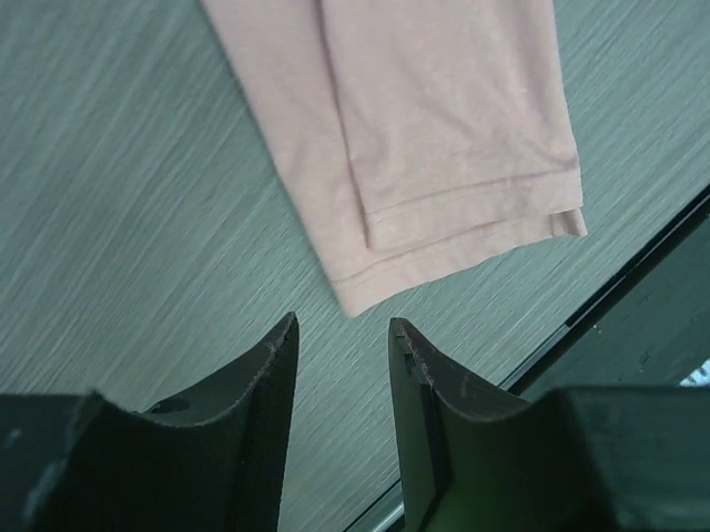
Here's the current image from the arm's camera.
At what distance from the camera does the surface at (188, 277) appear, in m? 0.268
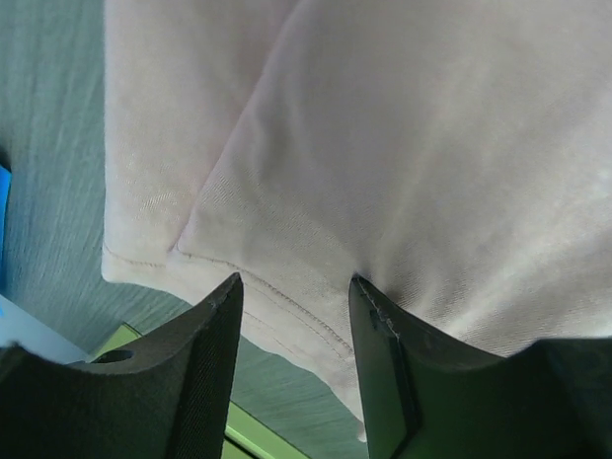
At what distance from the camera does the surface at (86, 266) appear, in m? 0.232
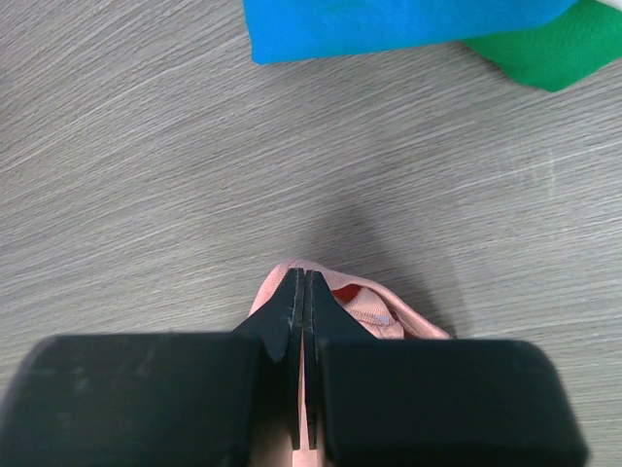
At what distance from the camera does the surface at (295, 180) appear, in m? 0.240
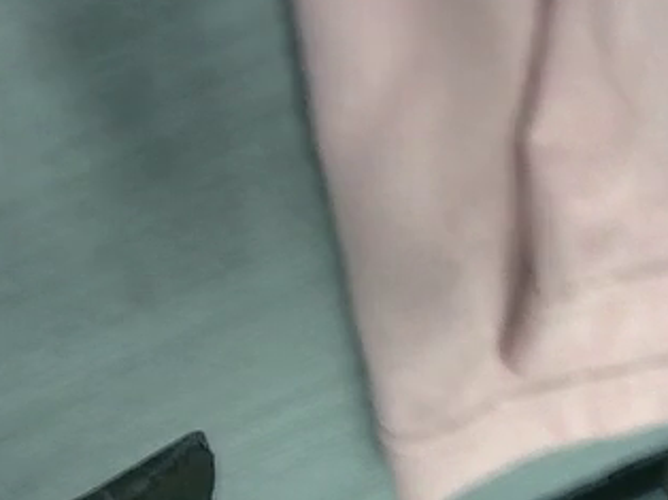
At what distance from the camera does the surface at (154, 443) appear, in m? 0.200
